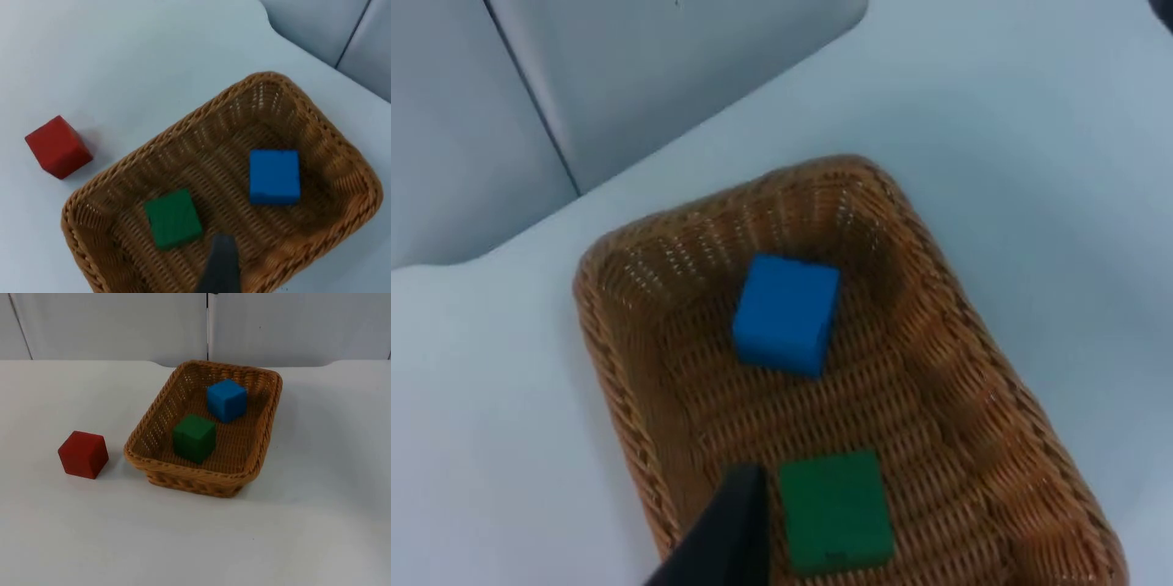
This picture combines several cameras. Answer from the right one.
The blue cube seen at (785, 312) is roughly 2 inches across.
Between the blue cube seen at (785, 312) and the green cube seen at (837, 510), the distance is 4 inches.
